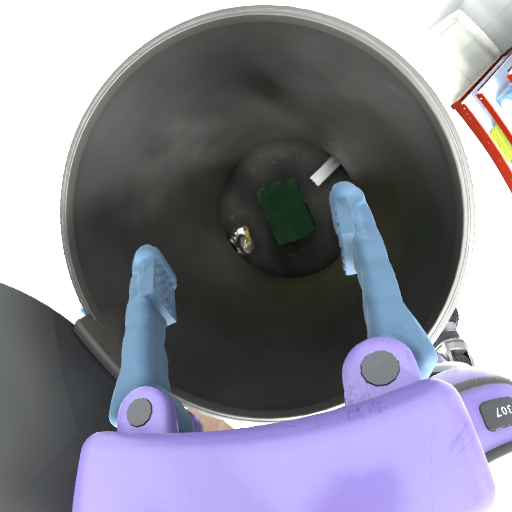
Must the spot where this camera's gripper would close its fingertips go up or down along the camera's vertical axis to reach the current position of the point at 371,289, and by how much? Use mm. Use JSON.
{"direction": "down", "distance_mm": 20}

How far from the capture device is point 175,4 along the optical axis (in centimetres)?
17.4

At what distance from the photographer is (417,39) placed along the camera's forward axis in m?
0.873

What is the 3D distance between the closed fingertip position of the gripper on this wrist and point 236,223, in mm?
319

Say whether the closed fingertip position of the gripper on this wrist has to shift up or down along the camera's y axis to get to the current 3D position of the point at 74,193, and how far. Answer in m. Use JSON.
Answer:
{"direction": "up", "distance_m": 0.033}

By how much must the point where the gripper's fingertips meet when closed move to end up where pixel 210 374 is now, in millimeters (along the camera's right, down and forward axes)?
(-29, 101, 49)

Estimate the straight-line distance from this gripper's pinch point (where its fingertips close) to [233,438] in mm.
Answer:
105

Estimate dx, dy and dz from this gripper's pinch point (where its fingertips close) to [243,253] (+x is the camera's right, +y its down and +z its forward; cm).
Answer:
(-1.5, 0.6, 29.3)

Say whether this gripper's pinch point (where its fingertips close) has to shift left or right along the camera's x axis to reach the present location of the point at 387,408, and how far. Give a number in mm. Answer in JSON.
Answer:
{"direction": "right", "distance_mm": 27}

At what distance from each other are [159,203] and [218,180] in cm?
16.2

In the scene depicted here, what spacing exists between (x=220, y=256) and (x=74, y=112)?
0.931 ft

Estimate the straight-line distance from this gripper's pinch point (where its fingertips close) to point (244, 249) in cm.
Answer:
28.7

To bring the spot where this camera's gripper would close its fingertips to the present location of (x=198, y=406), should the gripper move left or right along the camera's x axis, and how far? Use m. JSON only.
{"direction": "left", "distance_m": 0.032}

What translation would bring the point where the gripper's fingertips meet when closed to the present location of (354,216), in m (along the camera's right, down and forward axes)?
(0.045, -0.006, -0.034)

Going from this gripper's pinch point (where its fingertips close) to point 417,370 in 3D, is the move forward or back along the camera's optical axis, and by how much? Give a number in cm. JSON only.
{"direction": "back", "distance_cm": 8.8}

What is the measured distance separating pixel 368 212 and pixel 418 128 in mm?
67

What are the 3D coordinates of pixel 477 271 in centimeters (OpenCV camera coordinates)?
(130.2, 9.1, 115.3)

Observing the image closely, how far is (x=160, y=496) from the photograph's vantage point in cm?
3.1

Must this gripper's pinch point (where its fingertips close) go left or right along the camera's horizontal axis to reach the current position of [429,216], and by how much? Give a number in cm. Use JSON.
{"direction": "right", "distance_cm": 11.3}

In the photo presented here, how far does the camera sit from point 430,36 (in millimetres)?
915
